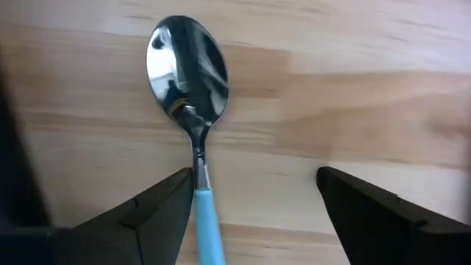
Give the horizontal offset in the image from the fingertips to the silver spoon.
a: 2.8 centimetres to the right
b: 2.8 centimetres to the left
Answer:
b
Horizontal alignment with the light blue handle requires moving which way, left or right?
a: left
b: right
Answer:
a
